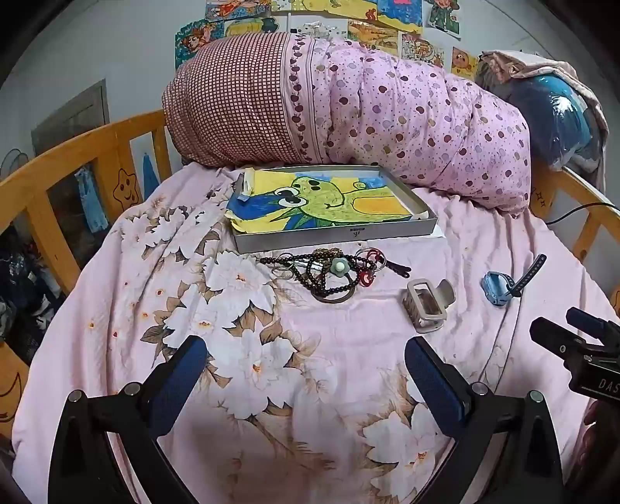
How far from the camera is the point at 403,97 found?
1.289 ft

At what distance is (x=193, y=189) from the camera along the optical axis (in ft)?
1.610

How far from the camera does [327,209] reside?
0.437 m

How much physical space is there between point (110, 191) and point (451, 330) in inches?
23.56

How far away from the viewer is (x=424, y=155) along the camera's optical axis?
0.459 m

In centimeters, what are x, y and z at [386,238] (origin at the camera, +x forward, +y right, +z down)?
(37.9, 13.4, -5.2)

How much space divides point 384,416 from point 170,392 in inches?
6.68

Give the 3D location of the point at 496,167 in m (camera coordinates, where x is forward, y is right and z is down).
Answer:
(0.396, 0.457, -0.247)

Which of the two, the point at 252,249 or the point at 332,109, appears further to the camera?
the point at 332,109

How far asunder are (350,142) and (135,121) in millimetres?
505

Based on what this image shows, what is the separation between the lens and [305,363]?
0.694ft

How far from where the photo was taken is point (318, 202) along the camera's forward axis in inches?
18.01

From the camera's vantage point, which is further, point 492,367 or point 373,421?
point 492,367

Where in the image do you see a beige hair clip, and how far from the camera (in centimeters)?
(426,304), 25.1 centimeters

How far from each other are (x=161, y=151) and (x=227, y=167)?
0.205m

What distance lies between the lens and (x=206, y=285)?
0.280 meters

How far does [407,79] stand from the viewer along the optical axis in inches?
14.85

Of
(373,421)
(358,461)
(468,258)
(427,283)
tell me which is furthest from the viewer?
(468,258)
